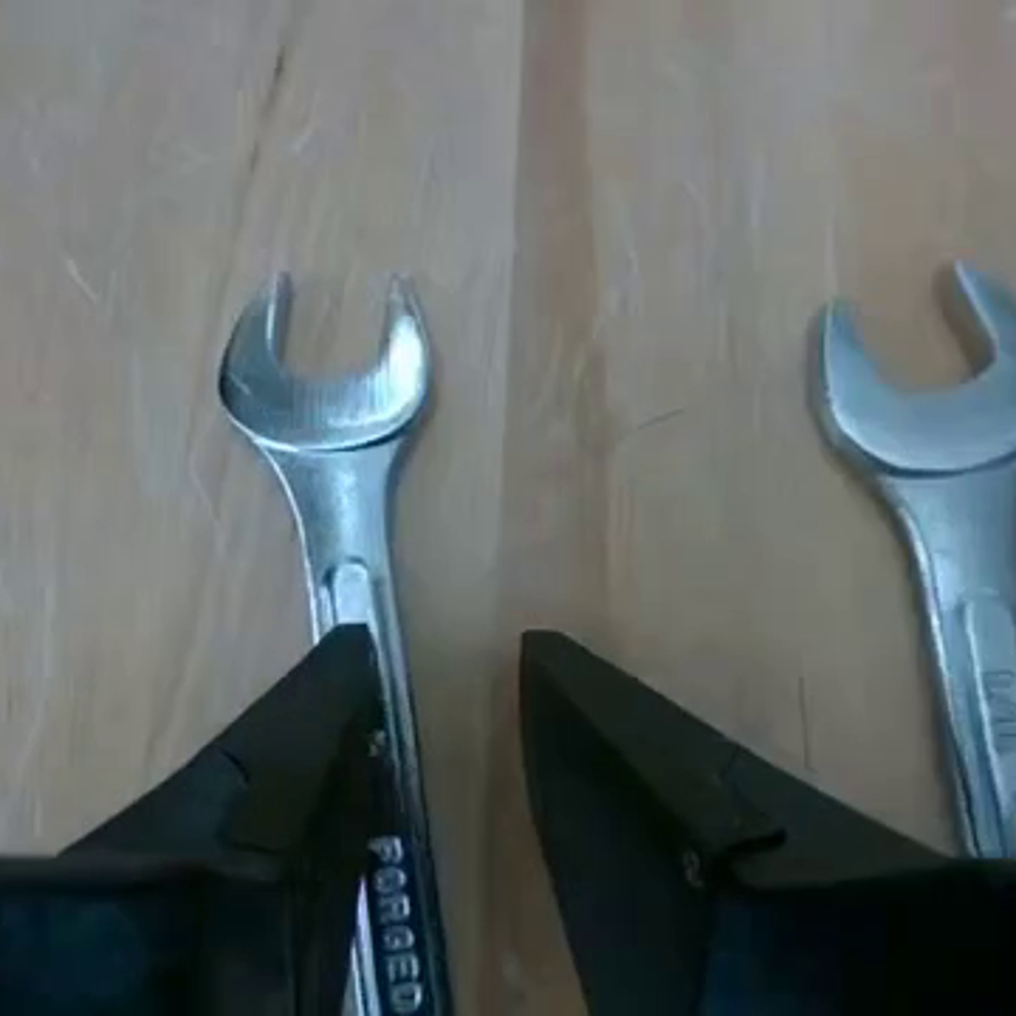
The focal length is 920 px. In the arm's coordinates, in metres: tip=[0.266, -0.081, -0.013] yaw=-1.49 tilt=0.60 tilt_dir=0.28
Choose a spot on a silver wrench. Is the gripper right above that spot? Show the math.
Silver wrench: pixel (941, 447)
Where the gripper would land: (457, 674)
Error right in the image ≈ 0.055 m
Error up in the image ≈ 0.025 m
Image right, in the arm's axes = (cos(yaw), sin(yaw)) = (cos(-1.49), sin(-1.49)) = (0.081, -0.997)
Image up, in the arm's axes = (-sin(yaw), cos(yaw)) = (0.997, 0.081)
Move = error right · image right + error up · image up = 0.055 · (0.081, -0.997) + 0.025 · (0.997, 0.081) = (0.029, -0.053) m
Goal = tip + move = (0.266, -0.081) + (0.029, -0.053) = (0.295, -0.134) m
Distance to move = √(0.029² + (-0.053)²) = 0.060 m
Lined up (within 0.02 m)? 0.060 ≥ 0.02, so no
